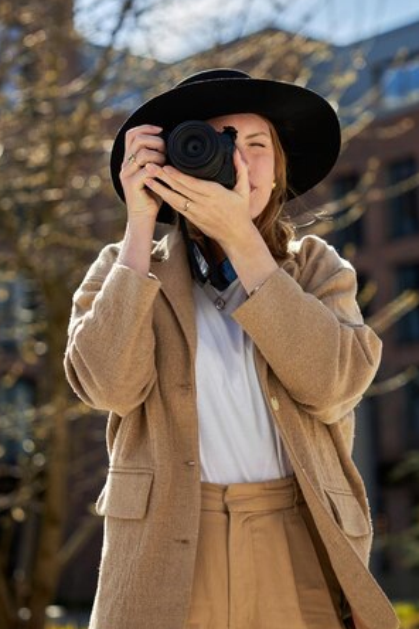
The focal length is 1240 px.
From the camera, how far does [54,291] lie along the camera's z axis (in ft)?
26.2

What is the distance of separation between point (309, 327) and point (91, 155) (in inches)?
286

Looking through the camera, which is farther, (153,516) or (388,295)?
(388,295)

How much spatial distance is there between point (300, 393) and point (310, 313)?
146 millimetres

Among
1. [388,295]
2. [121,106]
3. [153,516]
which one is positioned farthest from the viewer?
[388,295]

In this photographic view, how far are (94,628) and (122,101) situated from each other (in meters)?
6.96

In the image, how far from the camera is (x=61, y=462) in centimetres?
827

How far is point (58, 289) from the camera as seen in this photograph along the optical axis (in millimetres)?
8038

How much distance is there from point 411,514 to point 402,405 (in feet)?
10.8

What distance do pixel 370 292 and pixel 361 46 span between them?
1878 millimetres

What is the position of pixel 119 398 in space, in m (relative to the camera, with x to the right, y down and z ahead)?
(-0.17, 0.15, 2.29)

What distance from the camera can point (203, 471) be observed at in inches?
91.6

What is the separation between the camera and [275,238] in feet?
8.37

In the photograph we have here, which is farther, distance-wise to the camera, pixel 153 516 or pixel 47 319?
pixel 47 319

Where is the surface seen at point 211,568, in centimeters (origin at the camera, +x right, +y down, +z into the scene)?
(0, 46, 227)

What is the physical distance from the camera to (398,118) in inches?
1467

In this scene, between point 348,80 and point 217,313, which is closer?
point 217,313

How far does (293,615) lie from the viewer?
2277mm

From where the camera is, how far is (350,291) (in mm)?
2484

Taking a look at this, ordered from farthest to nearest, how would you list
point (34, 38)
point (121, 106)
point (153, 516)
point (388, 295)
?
point (388, 295) > point (121, 106) > point (34, 38) > point (153, 516)

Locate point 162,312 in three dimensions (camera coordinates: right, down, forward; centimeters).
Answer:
(-9, 0, 243)

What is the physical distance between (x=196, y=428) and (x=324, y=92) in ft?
26.0

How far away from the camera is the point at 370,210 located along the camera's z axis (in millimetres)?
37843
